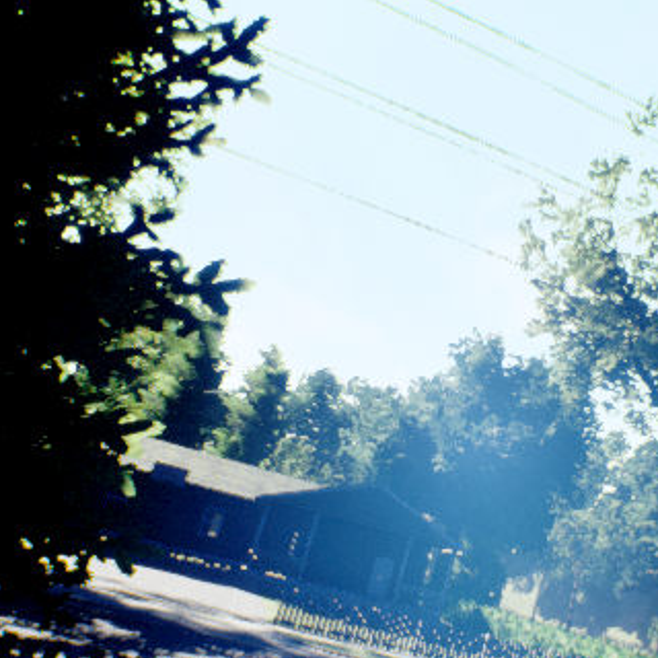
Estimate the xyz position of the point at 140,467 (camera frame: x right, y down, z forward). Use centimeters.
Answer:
(-958, 759, 3689)

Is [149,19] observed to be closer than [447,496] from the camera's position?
Yes

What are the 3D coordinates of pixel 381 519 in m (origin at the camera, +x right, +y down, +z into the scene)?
(2.82, 10.02, 33.60)

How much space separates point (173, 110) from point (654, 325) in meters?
23.2

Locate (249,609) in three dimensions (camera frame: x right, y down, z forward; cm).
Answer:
(-283, 1059, 2471)

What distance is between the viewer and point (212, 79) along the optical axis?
7.56 meters

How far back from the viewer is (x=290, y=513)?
38.1m

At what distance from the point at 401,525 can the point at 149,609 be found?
17.4 m

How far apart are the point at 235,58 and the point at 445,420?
1696 inches

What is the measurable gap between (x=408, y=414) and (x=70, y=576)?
48.9 meters

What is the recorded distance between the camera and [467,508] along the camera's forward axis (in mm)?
49040

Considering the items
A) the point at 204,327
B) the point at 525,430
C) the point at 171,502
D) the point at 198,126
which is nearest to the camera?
the point at 204,327

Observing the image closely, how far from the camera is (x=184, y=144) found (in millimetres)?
8032

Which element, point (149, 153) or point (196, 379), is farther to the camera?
point (196, 379)

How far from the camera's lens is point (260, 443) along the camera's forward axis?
3041 inches

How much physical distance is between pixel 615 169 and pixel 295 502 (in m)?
21.7

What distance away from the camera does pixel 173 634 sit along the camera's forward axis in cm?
1587

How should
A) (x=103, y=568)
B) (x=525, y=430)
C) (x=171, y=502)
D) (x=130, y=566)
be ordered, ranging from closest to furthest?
(x=130, y=566), (x=103, y=568), (x=171, y=502), (x=525, y=430)

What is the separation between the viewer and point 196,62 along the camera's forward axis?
7.41 meters

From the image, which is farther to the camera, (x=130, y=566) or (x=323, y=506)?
(x=323, y=506)

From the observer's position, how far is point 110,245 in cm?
651

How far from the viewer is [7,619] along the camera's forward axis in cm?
1366

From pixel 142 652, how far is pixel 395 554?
2686 centimetres
